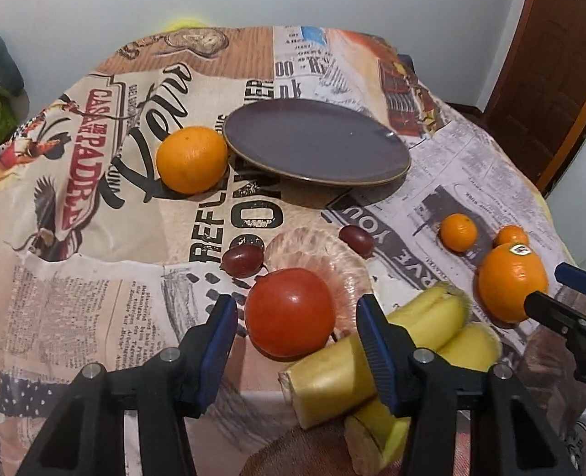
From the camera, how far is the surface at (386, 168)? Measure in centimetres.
About 25.4 centimeters.
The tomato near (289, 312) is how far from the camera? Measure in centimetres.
Somewhere near 13.2 centimeters.
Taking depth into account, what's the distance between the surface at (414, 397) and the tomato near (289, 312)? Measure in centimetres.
Somewhere around 7.9 centimeters.
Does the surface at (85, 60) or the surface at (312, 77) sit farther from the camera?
The surface at (85, 60) is the farther one.
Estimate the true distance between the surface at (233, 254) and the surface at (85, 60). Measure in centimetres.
138.9 centimeters
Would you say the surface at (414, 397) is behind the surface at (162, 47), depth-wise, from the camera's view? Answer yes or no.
No
